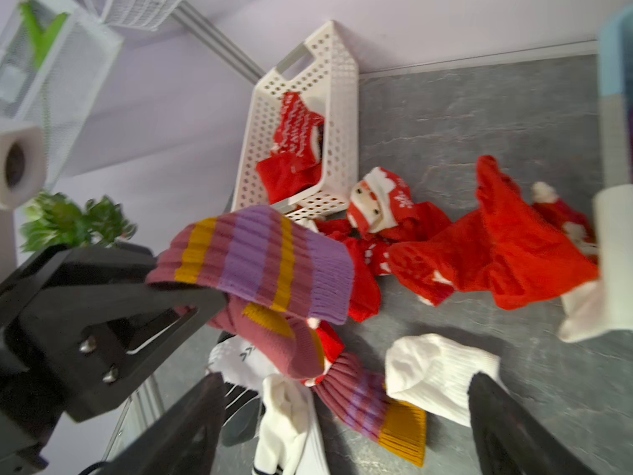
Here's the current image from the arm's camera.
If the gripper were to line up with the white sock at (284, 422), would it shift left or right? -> left
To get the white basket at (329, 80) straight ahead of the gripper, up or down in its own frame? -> up
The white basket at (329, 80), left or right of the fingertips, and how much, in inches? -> left 0.9 in
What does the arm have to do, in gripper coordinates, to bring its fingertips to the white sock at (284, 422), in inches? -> left 2.6 in / down 9.0 in / forward 5.0 in
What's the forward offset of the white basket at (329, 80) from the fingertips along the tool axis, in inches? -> 15.1 in
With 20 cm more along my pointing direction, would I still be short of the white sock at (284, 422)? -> no
